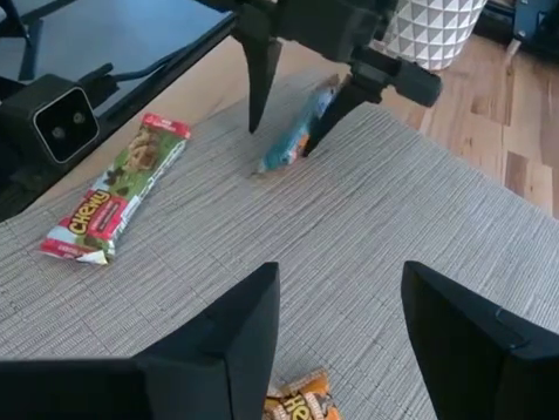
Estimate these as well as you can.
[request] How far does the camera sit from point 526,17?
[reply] Roughly 0.480 meters
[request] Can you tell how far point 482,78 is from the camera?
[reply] Roughly 0.426 meters
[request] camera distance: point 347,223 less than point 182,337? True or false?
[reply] False
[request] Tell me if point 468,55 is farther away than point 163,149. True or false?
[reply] True
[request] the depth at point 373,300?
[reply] Roughly 0.247 meters
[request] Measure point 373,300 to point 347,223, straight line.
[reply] Roughly 0.062 meters
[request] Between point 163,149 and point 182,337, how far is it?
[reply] Roughly 0.246 meters
